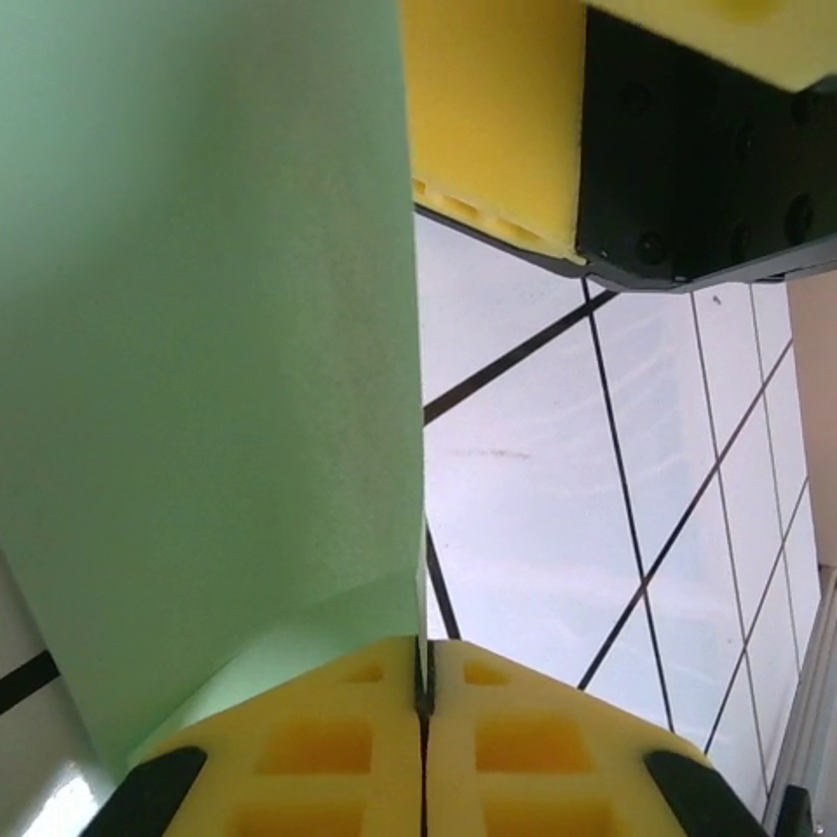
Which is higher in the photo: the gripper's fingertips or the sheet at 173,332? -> the sheet at 173,332
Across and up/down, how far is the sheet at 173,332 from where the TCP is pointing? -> 36 mm left and 41 mm up
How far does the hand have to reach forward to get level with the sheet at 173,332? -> approx. 24 mm
